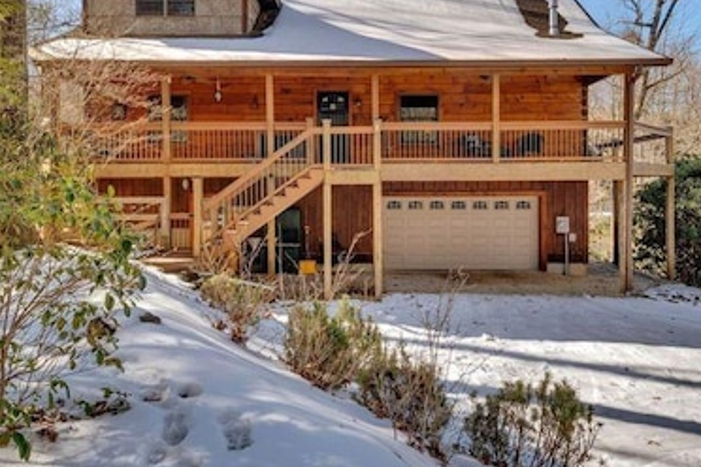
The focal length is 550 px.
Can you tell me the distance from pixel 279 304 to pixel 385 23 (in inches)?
341

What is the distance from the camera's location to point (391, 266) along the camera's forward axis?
13.9 meters

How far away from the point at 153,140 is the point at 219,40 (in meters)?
2.97

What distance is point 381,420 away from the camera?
15.0 ft

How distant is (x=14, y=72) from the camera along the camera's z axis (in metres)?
4.42

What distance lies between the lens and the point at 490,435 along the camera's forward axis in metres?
4.63

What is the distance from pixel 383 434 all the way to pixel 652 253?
12.5 metres

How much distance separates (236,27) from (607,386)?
447 inches

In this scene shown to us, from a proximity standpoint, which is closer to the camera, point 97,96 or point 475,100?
point 97,96

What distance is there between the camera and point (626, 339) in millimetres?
8666

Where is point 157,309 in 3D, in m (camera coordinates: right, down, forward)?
(-1.93, 0.74, 5.62)

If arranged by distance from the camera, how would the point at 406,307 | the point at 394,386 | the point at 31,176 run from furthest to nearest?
1. the point at 406,307
2. the point at 394,386
3. the point at 31,176

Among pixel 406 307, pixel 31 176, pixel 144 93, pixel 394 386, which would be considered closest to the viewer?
pixel 31 176

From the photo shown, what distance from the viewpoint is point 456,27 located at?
14177 millimetres

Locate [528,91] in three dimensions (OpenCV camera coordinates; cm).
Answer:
(459, -369, 1377)

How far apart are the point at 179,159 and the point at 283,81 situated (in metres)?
3.45

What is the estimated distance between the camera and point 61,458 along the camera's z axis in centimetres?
292

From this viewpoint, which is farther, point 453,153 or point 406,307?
point 453,153

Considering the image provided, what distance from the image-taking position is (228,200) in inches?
411

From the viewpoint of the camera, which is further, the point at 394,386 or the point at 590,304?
the point at 590,304

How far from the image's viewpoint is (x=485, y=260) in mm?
13858

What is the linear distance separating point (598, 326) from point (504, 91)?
22.8ft

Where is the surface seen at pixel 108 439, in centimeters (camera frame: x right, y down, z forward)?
(-130, 110, 309)
